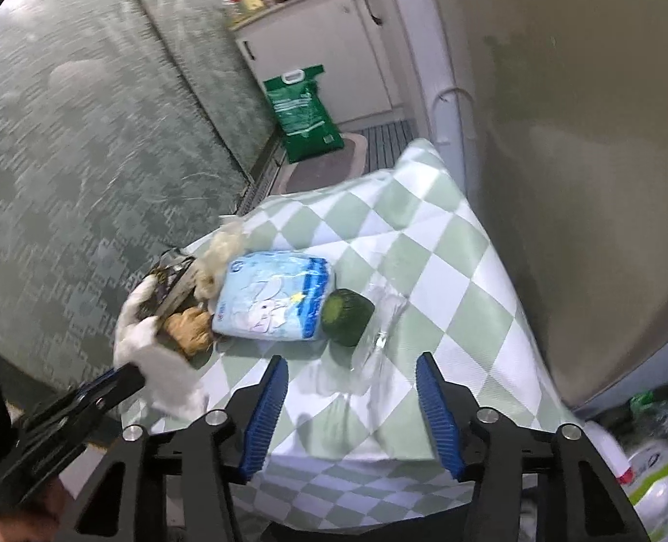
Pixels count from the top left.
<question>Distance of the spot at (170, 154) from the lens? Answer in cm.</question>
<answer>That's 68.5 centimetres.</answer>
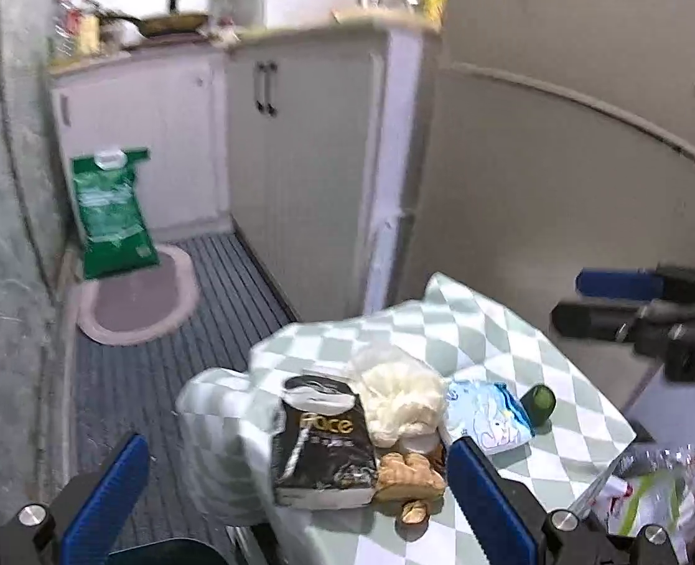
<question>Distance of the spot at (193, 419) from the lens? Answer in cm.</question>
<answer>That's 28.7 centimetres.</answer>
